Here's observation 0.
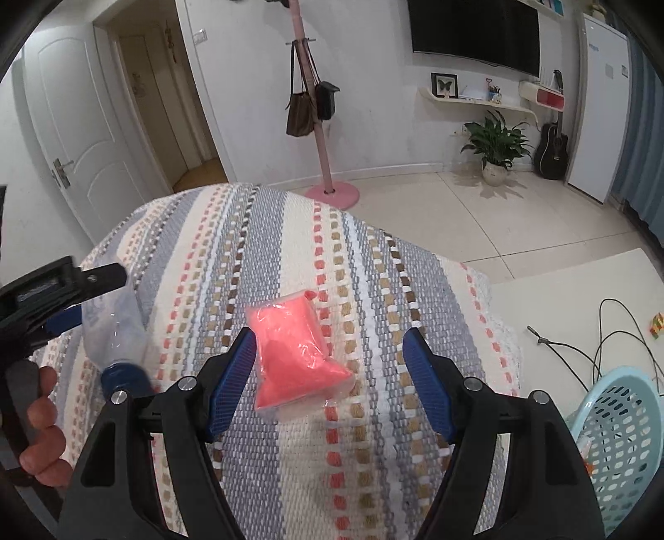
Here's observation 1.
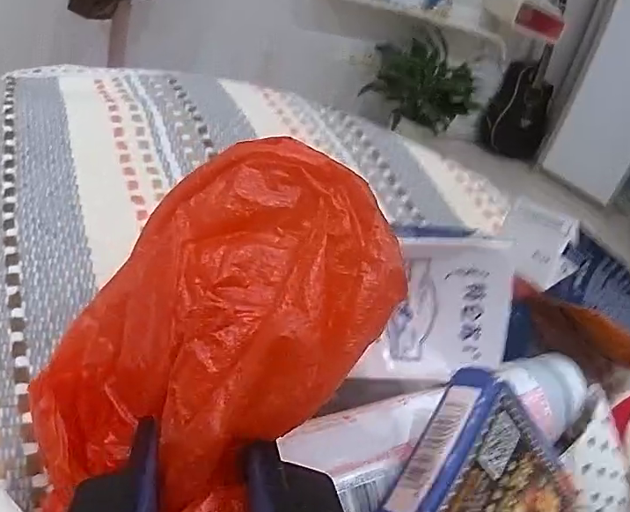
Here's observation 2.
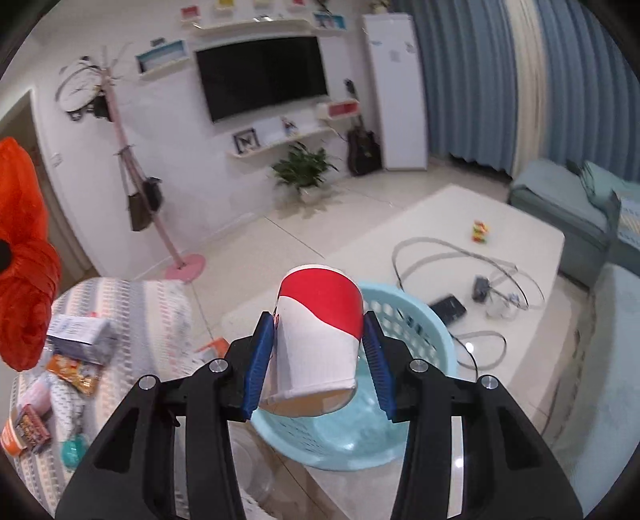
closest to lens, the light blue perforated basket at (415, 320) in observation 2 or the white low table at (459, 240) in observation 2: The light blue perforated basket
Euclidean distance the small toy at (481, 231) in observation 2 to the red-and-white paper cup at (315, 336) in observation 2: 84 cm
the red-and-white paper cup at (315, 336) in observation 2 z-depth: 10 cm
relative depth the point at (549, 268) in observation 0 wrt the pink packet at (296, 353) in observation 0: 83 cm
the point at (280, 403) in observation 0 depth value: 11 cm
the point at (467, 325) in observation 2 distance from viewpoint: 52 cm
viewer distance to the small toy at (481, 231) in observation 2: 72 cm
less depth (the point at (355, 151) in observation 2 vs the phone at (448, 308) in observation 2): The phone at (448, 308) in observation 2
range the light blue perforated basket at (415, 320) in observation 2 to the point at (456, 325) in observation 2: 32 cm
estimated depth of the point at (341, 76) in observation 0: 116 cm
